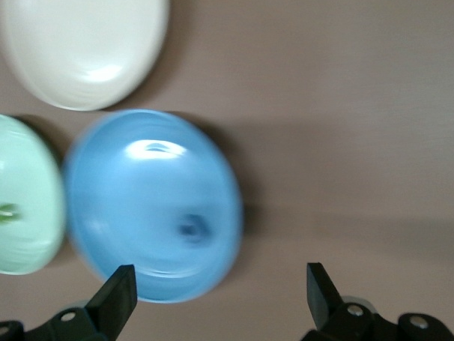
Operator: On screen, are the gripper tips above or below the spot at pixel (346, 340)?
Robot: above
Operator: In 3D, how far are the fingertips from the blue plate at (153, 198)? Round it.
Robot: 18 cm
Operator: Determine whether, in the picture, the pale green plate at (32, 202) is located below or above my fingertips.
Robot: above
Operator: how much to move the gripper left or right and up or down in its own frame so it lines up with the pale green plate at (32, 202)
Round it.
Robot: left by 27 cm / down by 2 cm
